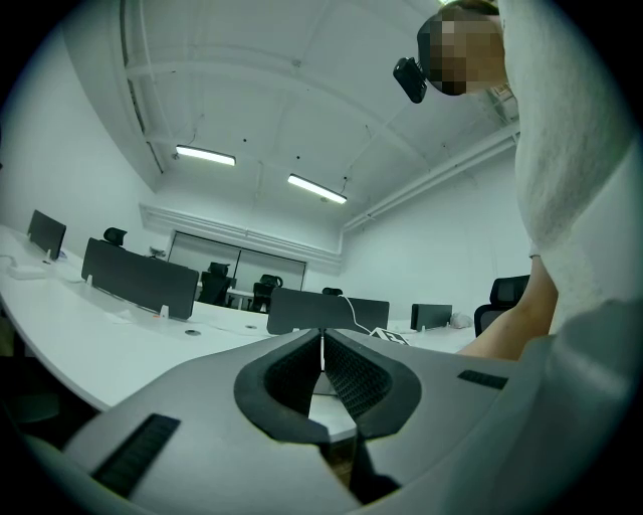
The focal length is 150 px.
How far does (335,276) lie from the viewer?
427.3 cm

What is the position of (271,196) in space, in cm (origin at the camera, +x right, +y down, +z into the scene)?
(-126.4, -152.2, 363.5)

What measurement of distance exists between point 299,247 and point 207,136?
121.92 inches

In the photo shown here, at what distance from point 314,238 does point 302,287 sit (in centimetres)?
132.0

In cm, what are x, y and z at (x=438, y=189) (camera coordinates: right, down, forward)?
(202.1, -114.8, 211.3)

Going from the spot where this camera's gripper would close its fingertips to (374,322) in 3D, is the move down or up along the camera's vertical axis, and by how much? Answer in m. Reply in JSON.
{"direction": "down", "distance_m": 0.382}

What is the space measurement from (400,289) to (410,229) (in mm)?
1095

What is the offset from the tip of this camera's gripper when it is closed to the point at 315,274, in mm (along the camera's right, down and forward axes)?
(-151, 433, 3959)

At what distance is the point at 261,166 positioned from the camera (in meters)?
2.636

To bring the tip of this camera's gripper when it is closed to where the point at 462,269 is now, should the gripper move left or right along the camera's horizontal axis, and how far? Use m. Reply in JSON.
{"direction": "right", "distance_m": 1.894}

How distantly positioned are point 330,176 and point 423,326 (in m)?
3.067

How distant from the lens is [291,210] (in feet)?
12.511

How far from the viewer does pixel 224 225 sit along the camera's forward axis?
2806 mm

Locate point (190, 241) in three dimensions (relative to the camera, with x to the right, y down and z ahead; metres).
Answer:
(-3.152, -0.342, 2.988)

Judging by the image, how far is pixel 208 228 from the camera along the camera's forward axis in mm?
2953

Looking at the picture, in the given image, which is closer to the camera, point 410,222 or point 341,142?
point 341,142

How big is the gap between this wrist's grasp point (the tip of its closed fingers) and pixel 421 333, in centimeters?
133.6

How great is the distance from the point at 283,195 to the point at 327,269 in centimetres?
226.6

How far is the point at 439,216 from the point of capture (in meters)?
2.053

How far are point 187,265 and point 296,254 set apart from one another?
270.2 cm

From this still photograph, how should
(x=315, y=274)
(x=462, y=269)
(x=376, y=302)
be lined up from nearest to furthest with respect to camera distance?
1. (x=376, y=302)
2. (x=462, y=269)
3. (x=315, y=274)

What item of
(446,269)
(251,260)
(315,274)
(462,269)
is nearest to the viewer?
(462,269)

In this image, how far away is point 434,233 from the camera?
2095mm

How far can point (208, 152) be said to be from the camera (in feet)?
5.999

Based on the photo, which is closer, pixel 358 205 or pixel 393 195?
pixel 393 195

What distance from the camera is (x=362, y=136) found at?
78.99 inches

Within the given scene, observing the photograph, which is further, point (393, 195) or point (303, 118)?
point (393, 195)
